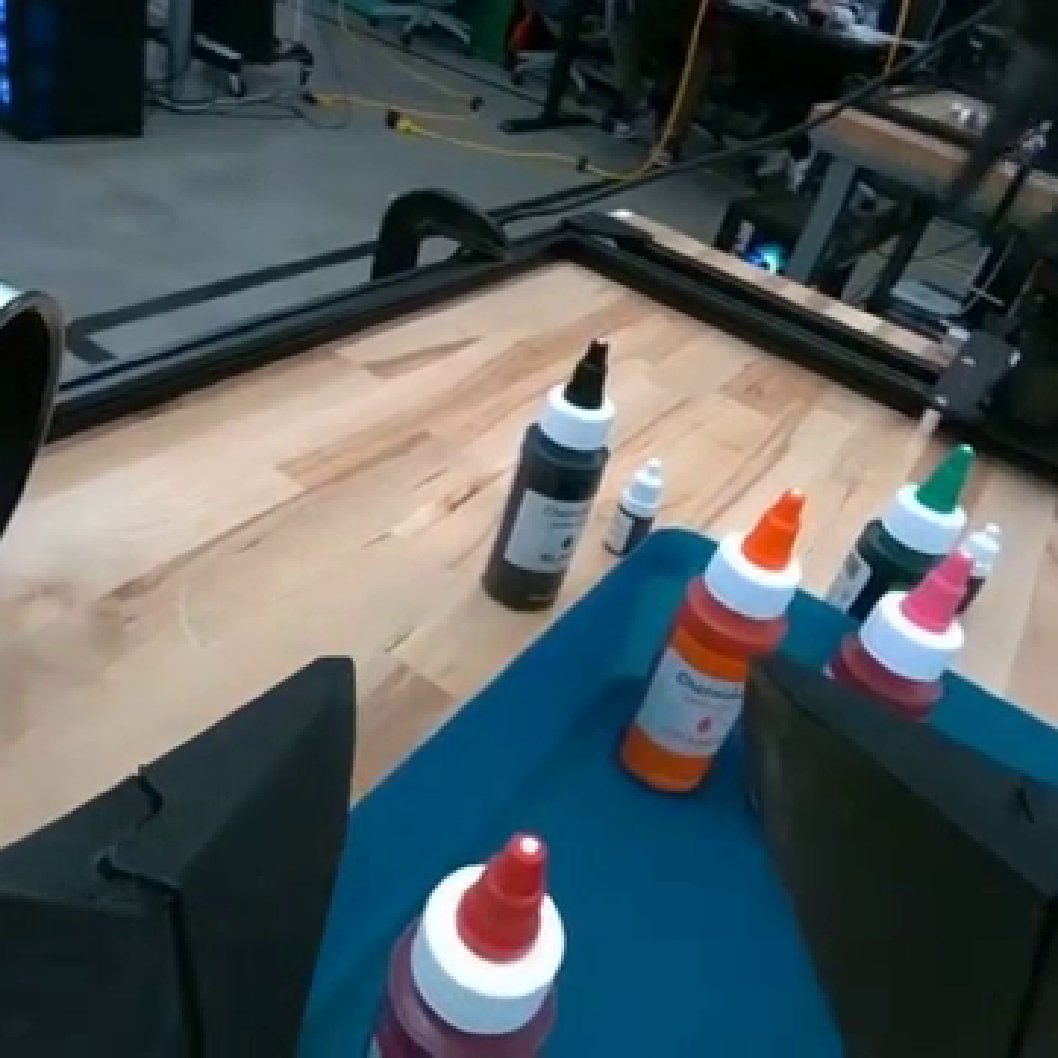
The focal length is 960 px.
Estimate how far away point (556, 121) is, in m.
4.725
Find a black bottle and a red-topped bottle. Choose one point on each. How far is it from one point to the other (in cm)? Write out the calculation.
Black bottle: pixel (565, 439), depth ~ 36.3 cm
Red-topped bottle: pixel (468, 1009), depth ~ 16.7 cm
Gap in the image plane ~ 12.6 cm
Depth gap = 36.3 - 16.7 = 19.6 cm
Straight-line distance = sqrt(gap in the image plane**2 + depth gap**2) = sqrt(12.6**2 + 19.6**2) = 23.3 cm
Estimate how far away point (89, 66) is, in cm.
311.3
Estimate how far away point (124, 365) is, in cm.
46.2
